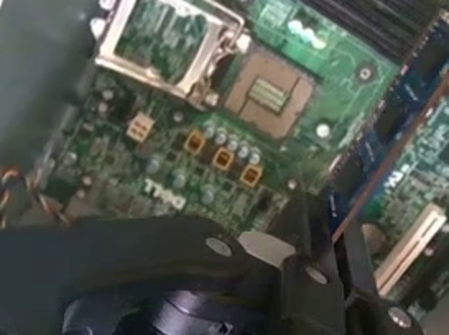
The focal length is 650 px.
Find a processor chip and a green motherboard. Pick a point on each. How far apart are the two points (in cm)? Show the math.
Processor chip: pixel (270, 92), depth ≈ 35.5 cm
Green motherboard: pixel (142, 151), depth ≈ 36.9 cm
Difference across the image ≈ 7.9 cm
Depth difference = 36.9 − 35.5 = 1.4 cm
Total distance = √(difference across the image² + depth difference²) = √(7.9² + 1.4²) = 8.0 cm
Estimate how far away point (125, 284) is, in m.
0.093
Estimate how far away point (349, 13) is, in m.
0.330
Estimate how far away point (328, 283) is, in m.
0.126
